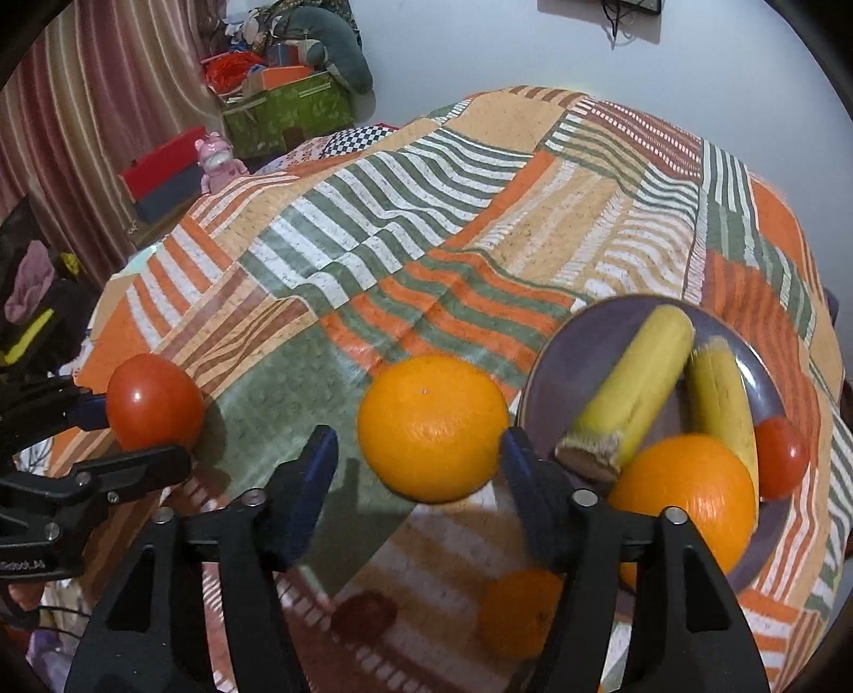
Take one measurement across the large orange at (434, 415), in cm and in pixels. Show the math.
Actual span ≈ 6.3 cm
Opposite edges: (410, 499), (452, 355)
Apparent span = √((452 - 410)² + (499 - 355)²) = 150 px
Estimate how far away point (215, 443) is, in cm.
13.5
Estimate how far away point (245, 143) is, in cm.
109.8
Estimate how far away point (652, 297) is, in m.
0.175
